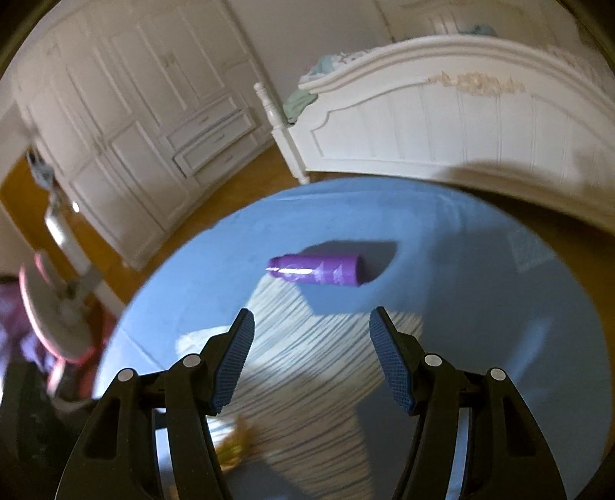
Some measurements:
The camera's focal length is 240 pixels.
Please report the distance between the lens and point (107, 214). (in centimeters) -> Estimated at 141.3 centimeters.
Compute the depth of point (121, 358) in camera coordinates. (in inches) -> 9.1 inches from the camera.
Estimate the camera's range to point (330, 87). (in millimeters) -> Point (330, 87) sits about 776 millimeters away.
